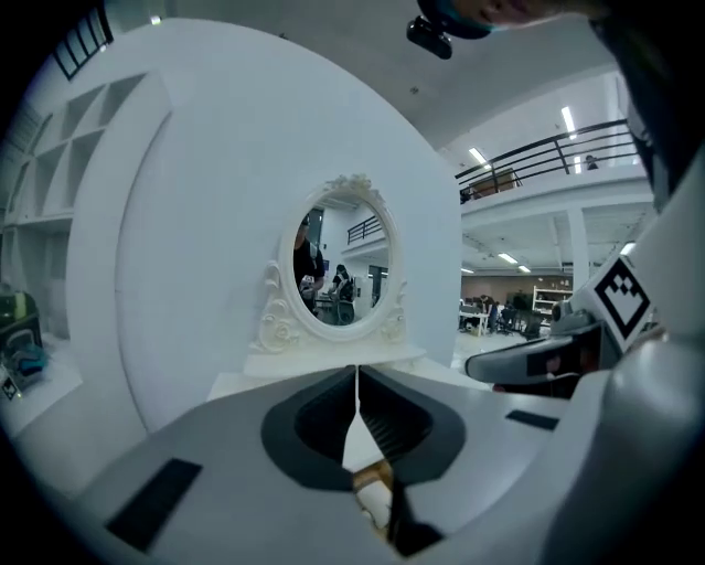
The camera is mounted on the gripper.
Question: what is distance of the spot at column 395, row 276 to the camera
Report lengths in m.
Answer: 0.771 metres

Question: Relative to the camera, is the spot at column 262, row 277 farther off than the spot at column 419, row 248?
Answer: no

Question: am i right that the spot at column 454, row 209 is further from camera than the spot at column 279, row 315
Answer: yes

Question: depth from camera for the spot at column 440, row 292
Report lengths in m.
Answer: 0.938 metres

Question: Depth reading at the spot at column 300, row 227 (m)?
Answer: 0.585 metres

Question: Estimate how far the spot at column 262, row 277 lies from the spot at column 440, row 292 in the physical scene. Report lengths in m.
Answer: 0.944 metres

